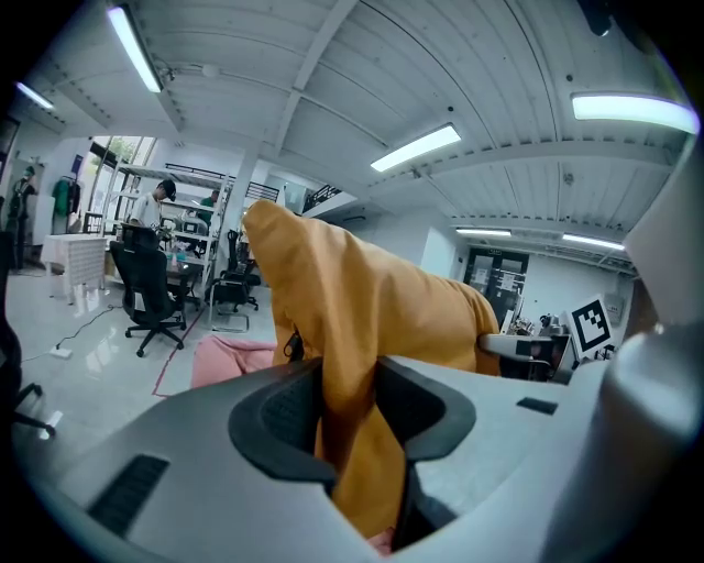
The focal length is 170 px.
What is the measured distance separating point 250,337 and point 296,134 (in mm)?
2966

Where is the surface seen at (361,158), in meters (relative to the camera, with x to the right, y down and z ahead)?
(0.184, -2.015, 2.441)

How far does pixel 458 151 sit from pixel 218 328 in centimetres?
373.9

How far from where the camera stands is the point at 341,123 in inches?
66.69

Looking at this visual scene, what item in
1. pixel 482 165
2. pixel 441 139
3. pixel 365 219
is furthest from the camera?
pixel 365 219

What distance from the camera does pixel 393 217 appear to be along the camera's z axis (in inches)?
168.33

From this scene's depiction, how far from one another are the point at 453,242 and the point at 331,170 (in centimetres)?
353.5

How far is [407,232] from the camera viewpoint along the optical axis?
3852mm

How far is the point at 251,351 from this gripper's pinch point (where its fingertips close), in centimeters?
42.9

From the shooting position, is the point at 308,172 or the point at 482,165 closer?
the point at 482,165

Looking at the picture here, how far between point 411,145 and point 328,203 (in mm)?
4102

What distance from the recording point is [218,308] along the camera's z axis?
2104mm

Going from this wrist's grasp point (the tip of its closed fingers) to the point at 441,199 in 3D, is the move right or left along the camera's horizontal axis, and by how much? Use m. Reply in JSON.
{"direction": "right", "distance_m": 1.880}

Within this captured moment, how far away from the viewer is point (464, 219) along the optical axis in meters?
3.38

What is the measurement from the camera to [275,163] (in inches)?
97.87

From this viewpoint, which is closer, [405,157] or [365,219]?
[405,157]

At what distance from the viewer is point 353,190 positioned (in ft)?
10.87

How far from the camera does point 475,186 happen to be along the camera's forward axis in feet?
7.06

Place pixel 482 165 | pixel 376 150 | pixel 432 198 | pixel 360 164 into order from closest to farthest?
pixel 482 165
pixel 376 150
pixel 360 164
pixel 432 198

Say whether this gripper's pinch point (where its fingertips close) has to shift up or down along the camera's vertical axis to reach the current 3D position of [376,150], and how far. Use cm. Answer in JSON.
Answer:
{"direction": "up", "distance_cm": 198.1}

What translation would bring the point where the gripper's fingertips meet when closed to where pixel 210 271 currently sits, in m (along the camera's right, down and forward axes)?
(-2.271, -0.168, 2.112)

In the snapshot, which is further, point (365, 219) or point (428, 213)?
point (365, 219)

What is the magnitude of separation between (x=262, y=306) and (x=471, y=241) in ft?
18.56

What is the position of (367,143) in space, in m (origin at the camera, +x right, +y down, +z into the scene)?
(0.254, -1.955, 2.009)

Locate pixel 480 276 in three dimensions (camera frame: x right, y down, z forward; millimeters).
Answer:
(4037, -50, 4401)

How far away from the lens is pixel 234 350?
1.202 feet

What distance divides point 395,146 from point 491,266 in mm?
4522
